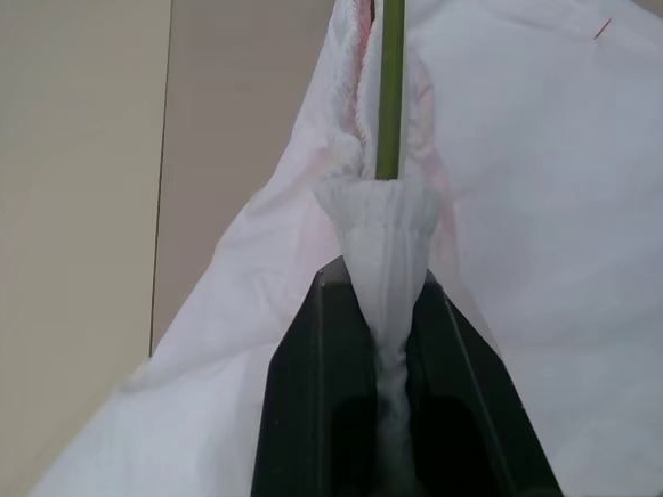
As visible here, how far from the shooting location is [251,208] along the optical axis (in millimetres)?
272

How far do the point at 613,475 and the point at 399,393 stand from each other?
16.8cm

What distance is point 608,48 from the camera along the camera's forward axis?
247 mm

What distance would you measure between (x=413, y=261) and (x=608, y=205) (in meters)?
0.195

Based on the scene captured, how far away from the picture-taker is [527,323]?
0.677 feet

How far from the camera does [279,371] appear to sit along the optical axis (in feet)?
0.202

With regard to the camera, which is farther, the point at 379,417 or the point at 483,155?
the point at 483,155

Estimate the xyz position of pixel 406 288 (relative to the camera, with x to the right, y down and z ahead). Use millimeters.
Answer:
(11, 6, 67)

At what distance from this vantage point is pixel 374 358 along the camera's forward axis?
6.6cm

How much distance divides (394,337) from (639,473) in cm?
17.5

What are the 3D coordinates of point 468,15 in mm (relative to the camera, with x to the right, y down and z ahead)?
(88, -150, 289)

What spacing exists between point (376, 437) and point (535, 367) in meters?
0.161

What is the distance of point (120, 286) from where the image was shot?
11.12 inches

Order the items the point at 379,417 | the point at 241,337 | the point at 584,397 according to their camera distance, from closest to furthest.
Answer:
1. the point at 379,417
2. the point at 584,397
3. the point at 241,337

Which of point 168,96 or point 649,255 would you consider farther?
point 168,96

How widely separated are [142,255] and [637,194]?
0.279 metres

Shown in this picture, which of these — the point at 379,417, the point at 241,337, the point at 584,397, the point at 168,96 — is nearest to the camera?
the point at 379,417

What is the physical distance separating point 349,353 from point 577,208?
0.203 metres

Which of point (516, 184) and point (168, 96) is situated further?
point (168, 96)

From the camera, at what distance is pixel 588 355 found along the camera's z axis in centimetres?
19.6

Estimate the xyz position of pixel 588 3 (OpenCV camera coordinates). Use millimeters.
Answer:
(149, -142, 261)

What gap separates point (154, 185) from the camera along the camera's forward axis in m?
0.307

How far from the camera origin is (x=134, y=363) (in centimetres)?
25.8
